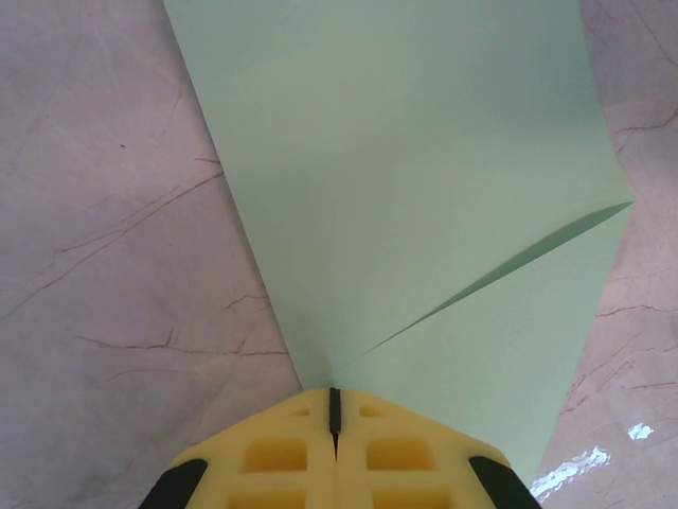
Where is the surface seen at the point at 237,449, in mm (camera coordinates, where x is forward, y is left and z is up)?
(66, 15, -31)

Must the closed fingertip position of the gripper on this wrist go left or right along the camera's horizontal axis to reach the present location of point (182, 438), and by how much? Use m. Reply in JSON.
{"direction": "left", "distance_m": 0.033}

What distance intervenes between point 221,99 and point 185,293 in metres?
0.041

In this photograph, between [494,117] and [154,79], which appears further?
[494,117]

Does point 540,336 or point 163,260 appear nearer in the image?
point 163,260

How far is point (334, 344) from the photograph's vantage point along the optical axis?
0.312 ft

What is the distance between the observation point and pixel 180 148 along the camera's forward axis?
0.275ft

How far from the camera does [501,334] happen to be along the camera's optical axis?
10.7 centimetres

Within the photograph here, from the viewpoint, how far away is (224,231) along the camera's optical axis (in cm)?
8.7

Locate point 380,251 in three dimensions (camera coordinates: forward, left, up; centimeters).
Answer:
(9.7, -1.1, 0.1)

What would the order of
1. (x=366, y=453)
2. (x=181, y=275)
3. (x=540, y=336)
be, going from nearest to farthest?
(x=366, y=453) < (x=181, y=275) < (x=540, y=336)

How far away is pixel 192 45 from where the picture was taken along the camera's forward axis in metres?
0.083

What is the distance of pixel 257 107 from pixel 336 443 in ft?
0.219

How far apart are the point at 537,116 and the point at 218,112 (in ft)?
0.260

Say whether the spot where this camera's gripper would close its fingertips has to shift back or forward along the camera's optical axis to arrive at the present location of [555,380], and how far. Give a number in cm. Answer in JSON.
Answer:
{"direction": "forward", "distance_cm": 2.0}

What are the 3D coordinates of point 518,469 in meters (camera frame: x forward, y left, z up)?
(0.112, -0.050, -0.058)

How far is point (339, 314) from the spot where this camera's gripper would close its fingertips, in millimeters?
22

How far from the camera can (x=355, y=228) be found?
9.5 cm

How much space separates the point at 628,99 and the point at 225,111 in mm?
109

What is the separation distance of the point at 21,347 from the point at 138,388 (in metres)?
0.023

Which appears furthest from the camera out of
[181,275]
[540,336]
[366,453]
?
[540,336]

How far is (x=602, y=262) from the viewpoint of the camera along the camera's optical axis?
4.52 inches

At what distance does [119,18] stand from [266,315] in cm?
6.5

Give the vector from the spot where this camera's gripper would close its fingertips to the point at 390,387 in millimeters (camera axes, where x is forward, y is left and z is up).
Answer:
(7, -13, 4)

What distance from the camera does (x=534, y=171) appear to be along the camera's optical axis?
0.107 meters

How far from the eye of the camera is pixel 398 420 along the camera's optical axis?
7.4 cm
